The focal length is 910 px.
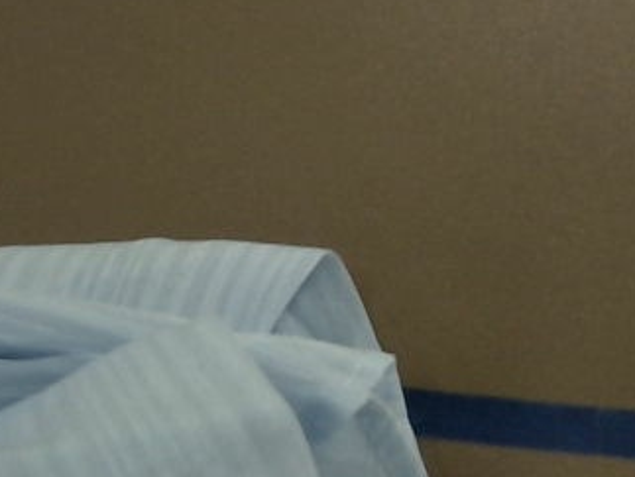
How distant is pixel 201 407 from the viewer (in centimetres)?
15.8

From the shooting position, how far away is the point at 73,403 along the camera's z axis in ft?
0.531

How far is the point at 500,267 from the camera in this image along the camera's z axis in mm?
194

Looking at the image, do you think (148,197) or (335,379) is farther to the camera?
(148,197)

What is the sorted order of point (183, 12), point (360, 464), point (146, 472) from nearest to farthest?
point (146, 472)
point (360, 464)
point (183, 12)

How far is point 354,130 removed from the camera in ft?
0.642

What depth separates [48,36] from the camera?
7.77 inches

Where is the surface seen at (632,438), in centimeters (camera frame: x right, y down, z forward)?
(6.4, 4.1, 19.1)

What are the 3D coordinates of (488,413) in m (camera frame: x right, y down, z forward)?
(0.035, 0.036, 0.192)

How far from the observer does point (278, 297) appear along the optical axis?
185 mm

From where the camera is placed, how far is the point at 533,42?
196 millimetres

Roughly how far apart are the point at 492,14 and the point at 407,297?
64mm

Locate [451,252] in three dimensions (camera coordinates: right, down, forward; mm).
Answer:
(28, 3, 194)

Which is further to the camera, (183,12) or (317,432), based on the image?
(183,12)

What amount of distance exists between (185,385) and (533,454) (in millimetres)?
77

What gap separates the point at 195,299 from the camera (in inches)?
7.24

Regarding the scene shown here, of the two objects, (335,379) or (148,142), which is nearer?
(335,379)

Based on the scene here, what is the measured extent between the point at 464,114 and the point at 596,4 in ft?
0.121

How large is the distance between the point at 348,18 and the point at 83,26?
59 mm

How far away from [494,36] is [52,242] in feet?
0.346

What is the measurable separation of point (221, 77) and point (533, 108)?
6.7 cm

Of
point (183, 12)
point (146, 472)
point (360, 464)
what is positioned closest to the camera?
point (146, 472)

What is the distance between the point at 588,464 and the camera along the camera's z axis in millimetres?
191
